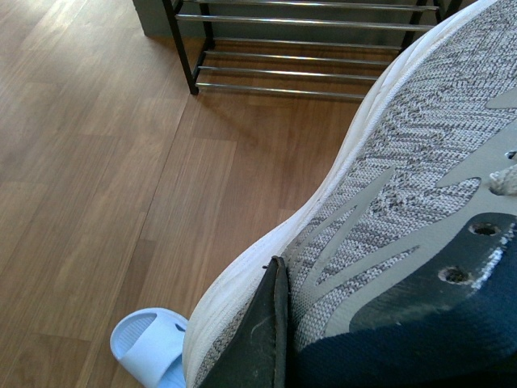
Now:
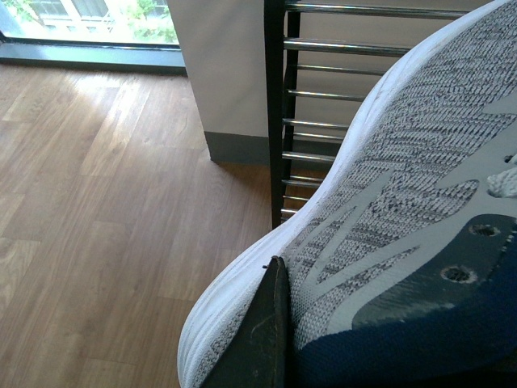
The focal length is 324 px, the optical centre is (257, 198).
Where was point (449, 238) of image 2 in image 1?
on the gripper
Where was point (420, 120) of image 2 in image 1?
moved
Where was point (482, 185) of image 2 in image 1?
moved
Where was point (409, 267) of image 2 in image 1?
on the gripper
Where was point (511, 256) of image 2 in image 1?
on the gripper
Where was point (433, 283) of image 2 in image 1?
on the gripper
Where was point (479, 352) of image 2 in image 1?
on the gripper
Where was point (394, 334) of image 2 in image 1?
on the gripper
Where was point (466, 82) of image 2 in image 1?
moved
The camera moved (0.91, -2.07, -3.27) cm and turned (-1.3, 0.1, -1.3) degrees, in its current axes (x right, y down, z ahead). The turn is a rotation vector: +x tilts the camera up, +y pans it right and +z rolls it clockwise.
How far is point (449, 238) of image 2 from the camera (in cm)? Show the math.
Same point in image 1: it moves with the camera, so can't triangulate
Estimated depth ≈ 7.1 cm
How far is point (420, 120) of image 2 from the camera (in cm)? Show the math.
Same point in image 1: it moved, so can't triangulate
Estimated depth ≈ 11.0 cm
